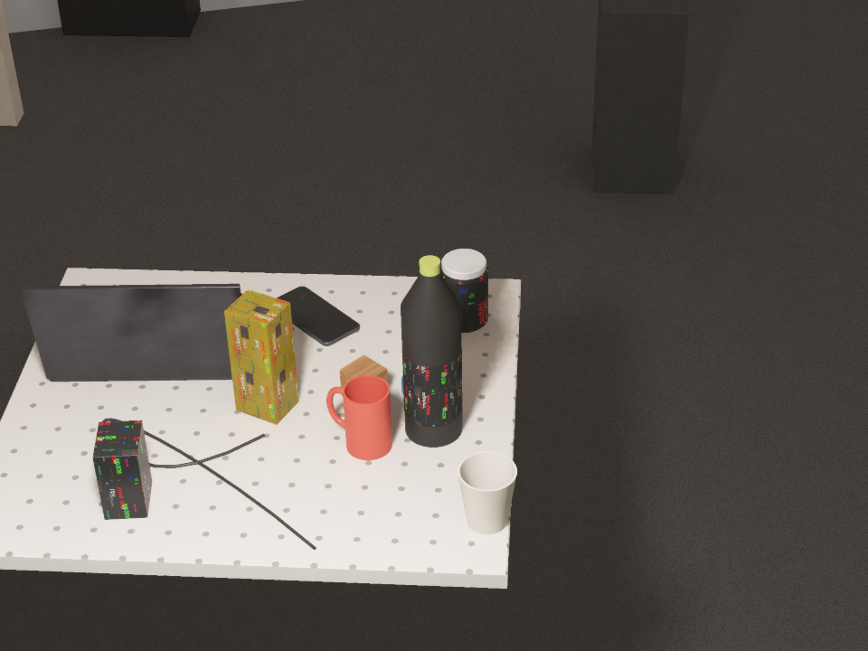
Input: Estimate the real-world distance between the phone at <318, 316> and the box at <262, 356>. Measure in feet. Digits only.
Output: 1.0
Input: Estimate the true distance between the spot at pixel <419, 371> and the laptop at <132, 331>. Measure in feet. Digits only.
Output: 1.5
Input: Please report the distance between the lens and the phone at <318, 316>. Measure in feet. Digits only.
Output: 8.8
